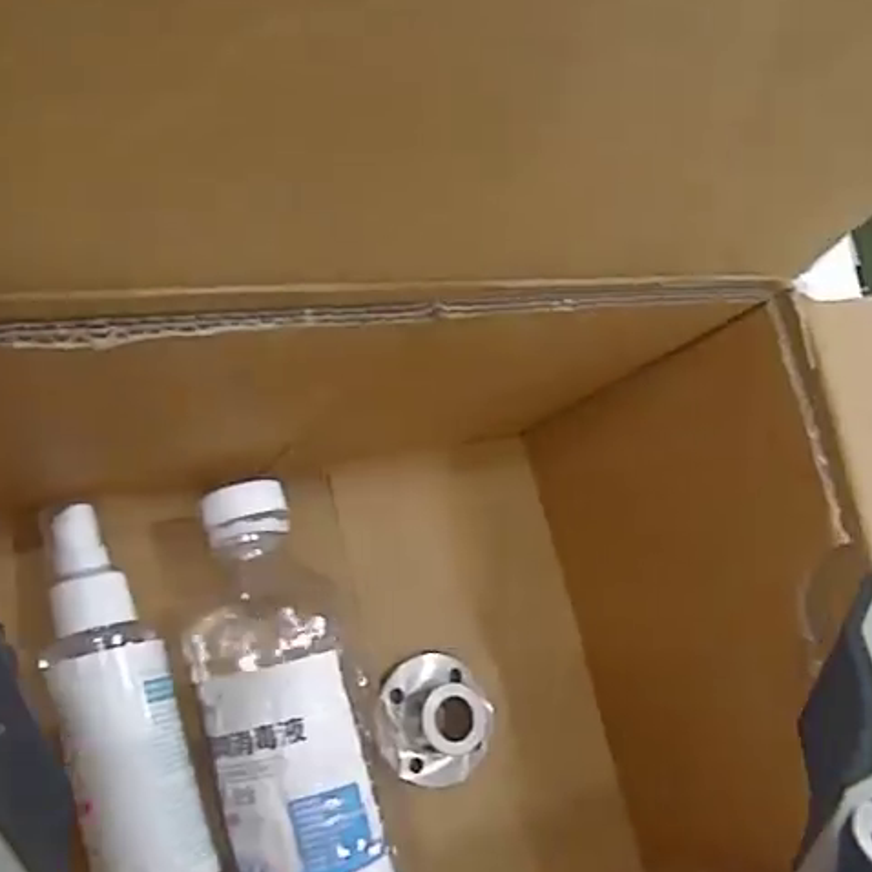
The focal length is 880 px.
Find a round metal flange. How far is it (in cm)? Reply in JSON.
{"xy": [429, 703], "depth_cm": 35.5}
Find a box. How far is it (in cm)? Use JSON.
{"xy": [203, 33], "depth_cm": 13.4}
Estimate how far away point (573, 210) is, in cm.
21.8
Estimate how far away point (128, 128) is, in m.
0.147
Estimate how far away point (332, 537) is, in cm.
37.4
